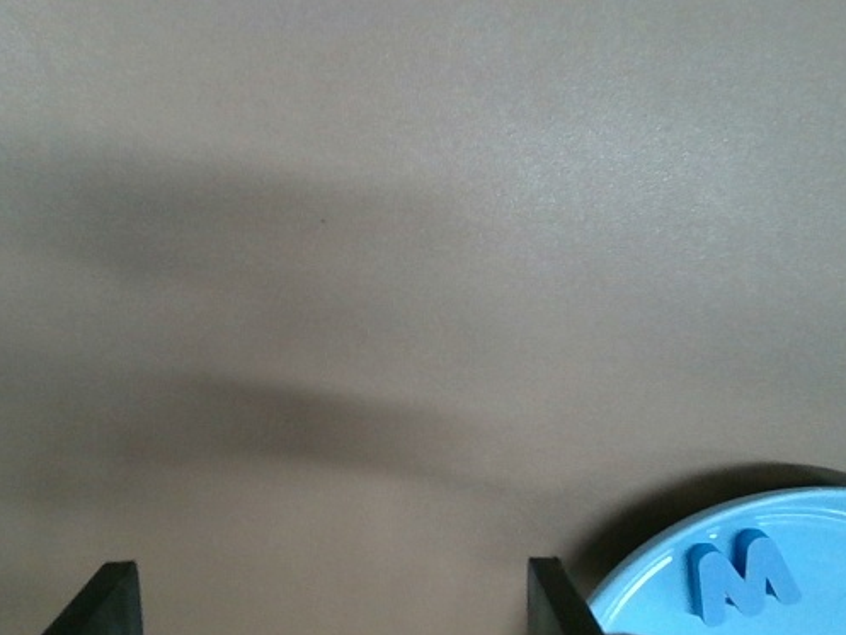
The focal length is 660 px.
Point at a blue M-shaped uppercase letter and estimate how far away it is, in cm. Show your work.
Position in the image: (761, 572)
Opposite edges: (693, 589), (783, 562)
Size in the image = √((783 - 693)² + (589 - 562)²) = 94 px
Real size ≈ 3.5 cm
Depth = focal length · real size / size in the image = 660 · 3.5 / 94 = 24.6 cm
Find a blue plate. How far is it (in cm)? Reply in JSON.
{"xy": [795, 581], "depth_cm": 25.6}
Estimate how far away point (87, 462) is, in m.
0.258
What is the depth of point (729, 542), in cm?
25.2
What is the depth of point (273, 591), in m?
0.269
